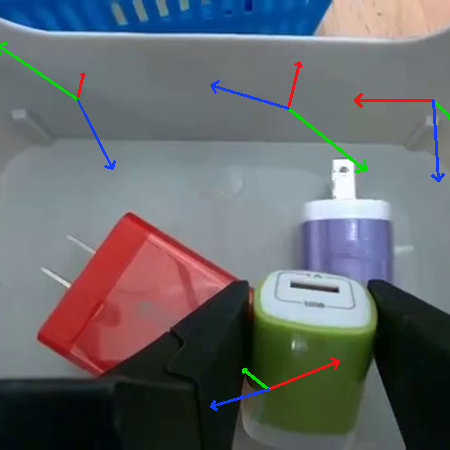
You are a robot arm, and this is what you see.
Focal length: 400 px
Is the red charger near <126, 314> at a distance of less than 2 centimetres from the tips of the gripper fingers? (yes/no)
No.
